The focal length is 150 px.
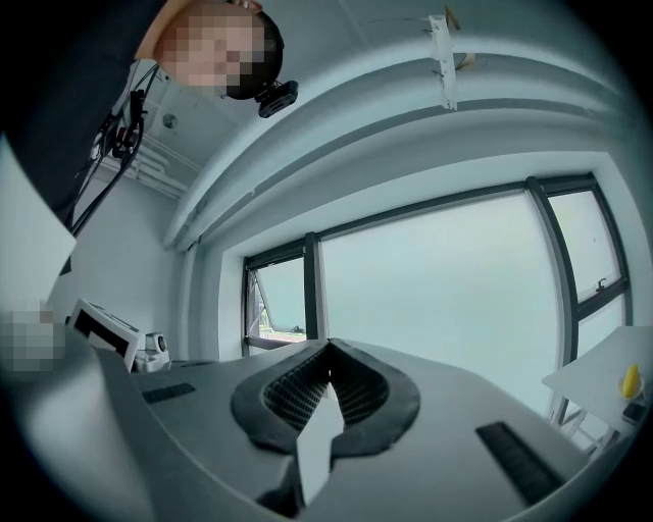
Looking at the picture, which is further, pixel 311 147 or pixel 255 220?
pixel 255 220

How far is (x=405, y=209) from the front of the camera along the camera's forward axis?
0.90 meters

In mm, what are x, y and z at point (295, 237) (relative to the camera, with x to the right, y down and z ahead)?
(-273, -188, 1243)

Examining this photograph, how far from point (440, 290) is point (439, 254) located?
20.9cm

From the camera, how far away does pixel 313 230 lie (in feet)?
3.84

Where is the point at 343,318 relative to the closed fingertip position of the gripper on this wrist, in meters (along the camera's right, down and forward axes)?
(0.108, 0.347, 0.899)

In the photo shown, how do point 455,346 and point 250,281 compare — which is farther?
point 250,281

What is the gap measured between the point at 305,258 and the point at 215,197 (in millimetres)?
835

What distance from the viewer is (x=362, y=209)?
0.92 m

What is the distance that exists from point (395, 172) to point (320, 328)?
3.398ft

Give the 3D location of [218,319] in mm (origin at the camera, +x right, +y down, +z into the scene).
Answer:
(-1017, 556, 1201)

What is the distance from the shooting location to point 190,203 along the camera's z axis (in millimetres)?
906

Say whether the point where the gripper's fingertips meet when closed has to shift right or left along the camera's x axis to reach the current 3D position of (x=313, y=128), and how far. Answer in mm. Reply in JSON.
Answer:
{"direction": "left", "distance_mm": 62}

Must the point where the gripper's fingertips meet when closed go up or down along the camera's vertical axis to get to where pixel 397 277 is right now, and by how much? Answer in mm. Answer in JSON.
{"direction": "down", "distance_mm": 57}

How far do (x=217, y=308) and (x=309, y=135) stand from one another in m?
1.55

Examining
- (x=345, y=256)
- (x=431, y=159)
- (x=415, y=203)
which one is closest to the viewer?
(x=431, y=159)

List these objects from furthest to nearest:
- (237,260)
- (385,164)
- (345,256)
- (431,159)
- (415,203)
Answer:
(237,260) → (345,256) → (415,203) → (385,164) → (431,159)

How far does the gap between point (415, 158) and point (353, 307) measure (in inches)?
36.93

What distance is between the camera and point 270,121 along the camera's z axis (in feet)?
1.71

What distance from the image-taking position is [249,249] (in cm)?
139.5

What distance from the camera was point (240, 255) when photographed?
60.31 inches

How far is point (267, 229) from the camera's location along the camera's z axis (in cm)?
106.5

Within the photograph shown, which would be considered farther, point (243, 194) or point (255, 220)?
point (255, 220)

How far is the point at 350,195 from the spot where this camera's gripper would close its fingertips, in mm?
791

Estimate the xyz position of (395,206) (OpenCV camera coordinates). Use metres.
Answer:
(0.423, -0.339, 0.902)

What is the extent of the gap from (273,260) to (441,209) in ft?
4.53

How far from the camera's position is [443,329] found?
697 millimetres
